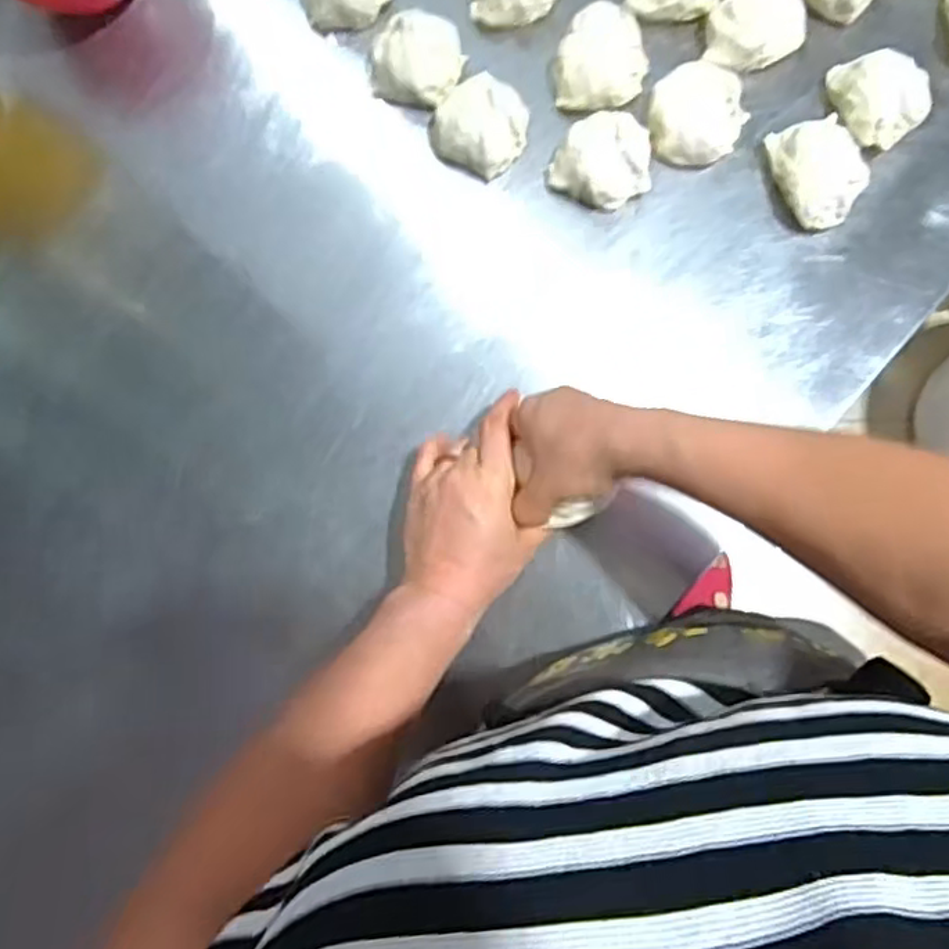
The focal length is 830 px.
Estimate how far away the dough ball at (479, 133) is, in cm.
62.5
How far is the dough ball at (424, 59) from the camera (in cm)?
63.3
